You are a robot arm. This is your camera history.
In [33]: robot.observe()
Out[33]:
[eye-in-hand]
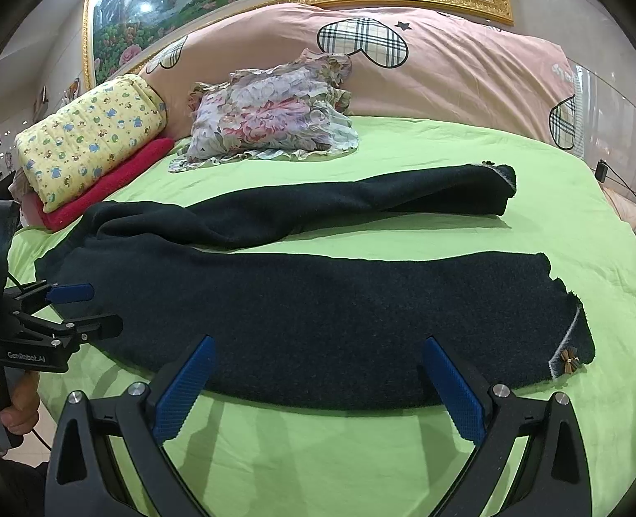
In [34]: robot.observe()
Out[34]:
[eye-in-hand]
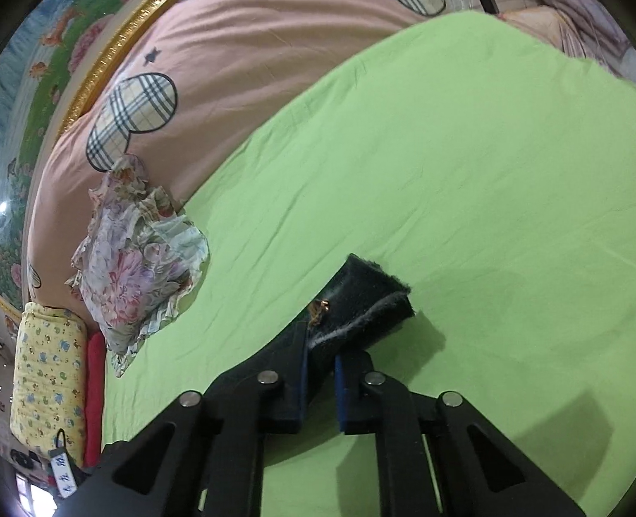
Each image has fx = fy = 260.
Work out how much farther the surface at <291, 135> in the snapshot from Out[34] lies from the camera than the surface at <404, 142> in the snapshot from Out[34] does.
Close to 12.9 cm.
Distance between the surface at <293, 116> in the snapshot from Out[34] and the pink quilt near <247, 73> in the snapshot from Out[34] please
It comes to 11.3 cm.
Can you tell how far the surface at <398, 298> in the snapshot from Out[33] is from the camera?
Around 15.8 cm.
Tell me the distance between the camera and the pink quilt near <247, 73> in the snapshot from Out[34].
Roughly 30.7 cm from the viewpoint.
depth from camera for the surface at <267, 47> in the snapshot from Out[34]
Maybe 28.8 cm.
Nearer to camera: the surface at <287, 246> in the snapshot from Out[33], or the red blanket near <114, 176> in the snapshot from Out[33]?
The surface at <287, 246> in the snapshot from Out[33] is in front.
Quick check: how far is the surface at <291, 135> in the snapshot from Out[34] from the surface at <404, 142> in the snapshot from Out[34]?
About 18.5 cm.
